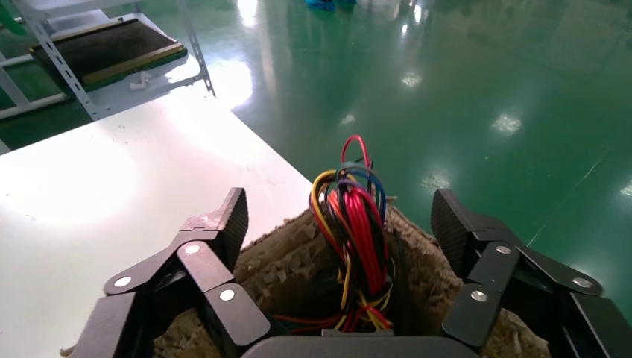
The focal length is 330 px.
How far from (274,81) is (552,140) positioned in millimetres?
1682

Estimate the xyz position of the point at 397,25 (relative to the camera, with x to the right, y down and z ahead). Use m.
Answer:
(0.682, -1.356, 2.797)

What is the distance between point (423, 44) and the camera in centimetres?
252.4

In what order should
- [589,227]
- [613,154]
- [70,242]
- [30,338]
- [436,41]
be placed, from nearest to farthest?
[30,338]
[70,242]
[589,227]
[613,154]
[436,41]

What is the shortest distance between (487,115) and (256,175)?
1.673 m

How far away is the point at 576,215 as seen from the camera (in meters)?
1.346

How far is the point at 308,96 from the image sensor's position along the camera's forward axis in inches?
81.73

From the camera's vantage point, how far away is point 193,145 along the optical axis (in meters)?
0.673

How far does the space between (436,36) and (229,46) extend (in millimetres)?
1684

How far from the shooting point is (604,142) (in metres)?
1.640

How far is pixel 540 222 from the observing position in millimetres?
1328

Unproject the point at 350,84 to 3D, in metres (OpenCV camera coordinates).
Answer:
(0.211, -0.646, 2.144)

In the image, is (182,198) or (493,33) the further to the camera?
(493,33)

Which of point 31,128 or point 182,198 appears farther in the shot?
point 31,128

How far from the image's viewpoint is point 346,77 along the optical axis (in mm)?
2219

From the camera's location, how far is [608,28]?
2559 mm

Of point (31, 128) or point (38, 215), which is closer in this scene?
point (38, 215)

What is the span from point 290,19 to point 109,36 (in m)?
1.762

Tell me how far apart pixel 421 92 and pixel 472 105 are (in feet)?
1.029

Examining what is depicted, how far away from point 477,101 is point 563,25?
1.490 meters

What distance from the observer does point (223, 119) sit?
0.736 m

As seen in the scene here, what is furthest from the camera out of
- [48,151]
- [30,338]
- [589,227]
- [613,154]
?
[613,154]

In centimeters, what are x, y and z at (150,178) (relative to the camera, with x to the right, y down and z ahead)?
(-31.5, -0.7, 60.7)
